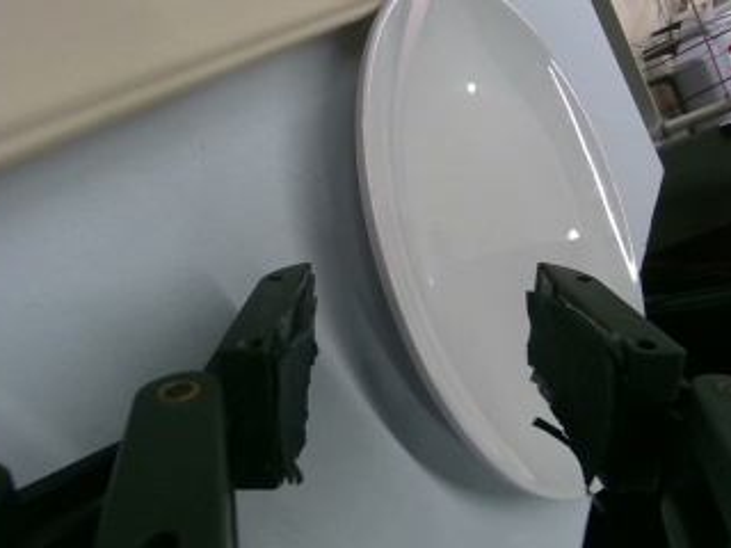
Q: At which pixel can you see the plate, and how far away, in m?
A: x=480, y=206, 0.203 meters
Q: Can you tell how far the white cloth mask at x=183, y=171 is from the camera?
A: no white cloth mask in this image
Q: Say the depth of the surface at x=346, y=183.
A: 0.153 meters
